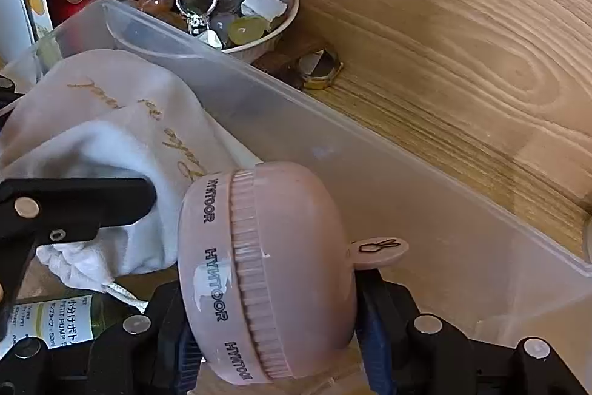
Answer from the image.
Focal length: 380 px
Input: How wide is the round pink HYNTOOR case, so I know how far to open the claw? Round it.
Output: 4 cm
Input: Taking depth into account, what's the distance between the small bottle at (63, 321) and the round pink HYNTOOR case at (265, 261)? Round it.
Output: 8 cm
